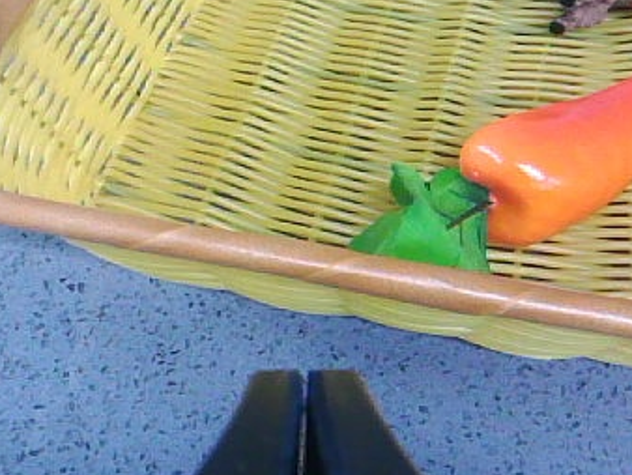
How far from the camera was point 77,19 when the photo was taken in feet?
1.017

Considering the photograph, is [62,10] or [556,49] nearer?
[62,10]

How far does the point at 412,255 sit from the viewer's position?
0.788ft

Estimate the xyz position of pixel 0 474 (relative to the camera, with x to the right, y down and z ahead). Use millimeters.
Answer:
(-93, 70, 275)

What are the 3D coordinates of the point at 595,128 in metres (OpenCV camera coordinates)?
(0.089, -0.035, 0.295)

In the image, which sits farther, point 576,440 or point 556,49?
point 556,49

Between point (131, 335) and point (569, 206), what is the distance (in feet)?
0.478

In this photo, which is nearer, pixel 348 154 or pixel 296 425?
pixel 296 425

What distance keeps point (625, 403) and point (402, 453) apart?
0.213 m

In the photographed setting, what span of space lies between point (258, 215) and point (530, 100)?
114mm

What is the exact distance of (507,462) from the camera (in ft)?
0.904

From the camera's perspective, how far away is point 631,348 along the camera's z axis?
0.237 meters

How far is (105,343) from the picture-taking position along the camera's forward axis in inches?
11.86

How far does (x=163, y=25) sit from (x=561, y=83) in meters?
0.154

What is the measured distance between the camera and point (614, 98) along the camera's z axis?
30.7 cm

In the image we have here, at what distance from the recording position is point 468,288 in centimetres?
21.9

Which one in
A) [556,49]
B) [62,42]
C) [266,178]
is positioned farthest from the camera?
[556,49]

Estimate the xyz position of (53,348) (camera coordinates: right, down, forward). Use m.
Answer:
(-0.085, 0.036, 0.299)

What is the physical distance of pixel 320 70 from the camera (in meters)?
0.359

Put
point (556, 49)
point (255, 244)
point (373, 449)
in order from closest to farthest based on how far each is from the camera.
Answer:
point (373, 449) < point (255, 244) < point (556, 49)

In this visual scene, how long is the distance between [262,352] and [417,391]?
5.1 cm

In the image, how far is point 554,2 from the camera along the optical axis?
15.02 inches

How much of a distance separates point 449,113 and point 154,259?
0.140 m
